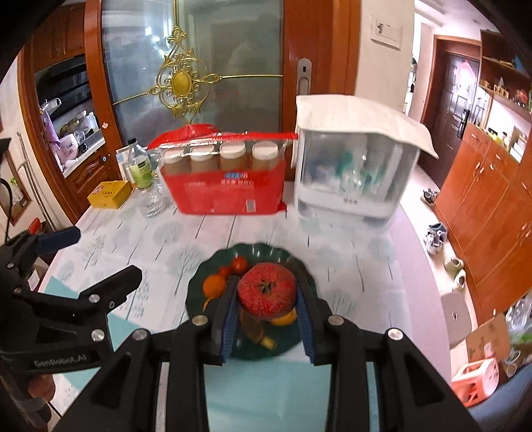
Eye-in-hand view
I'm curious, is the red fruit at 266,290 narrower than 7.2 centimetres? yes
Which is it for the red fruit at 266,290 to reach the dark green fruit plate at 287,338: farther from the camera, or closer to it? farther
